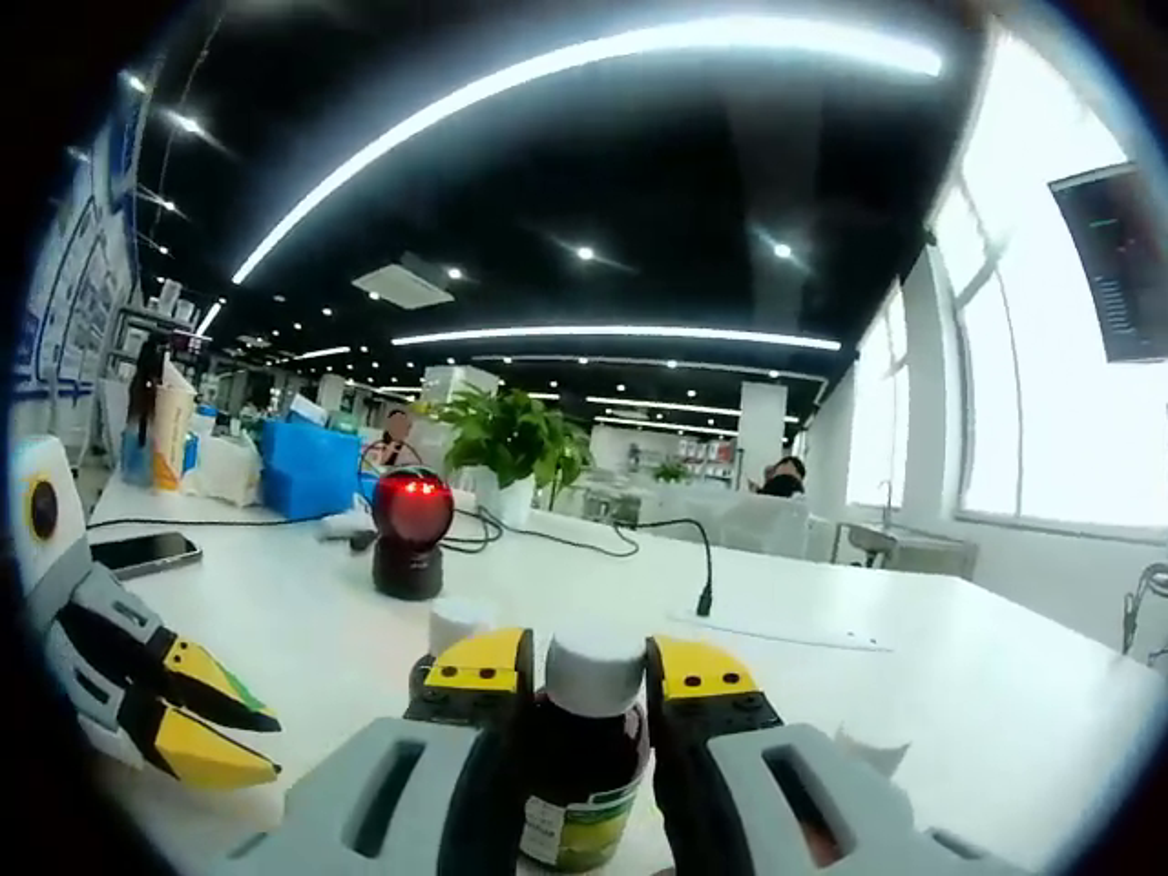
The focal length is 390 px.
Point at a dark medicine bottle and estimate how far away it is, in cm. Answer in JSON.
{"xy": [590, 725], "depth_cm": 9.0}
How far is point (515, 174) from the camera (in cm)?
222.0
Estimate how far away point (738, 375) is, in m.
5.230
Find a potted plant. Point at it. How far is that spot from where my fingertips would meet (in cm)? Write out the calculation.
Where the fingertips would meet: pixel (635, 607), depth ≈ 12.8 cm
Potted plant: pixel (524, 442), depth ≈ 80.3 cm
Forward = object depth - fingertip depth = 80.3 - 12.8 = 67.5 cm
Right of the fingertips ≈ -17.7 cm
Down from the fingertips ≈ -7.2 cm
Distance = sqrt(forward^2 + right^2 + down^2) = sqrt(67.5^2 + (-17.7)^2 + (-7.2)^2) = 70.2 cm
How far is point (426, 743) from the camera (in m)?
0.048
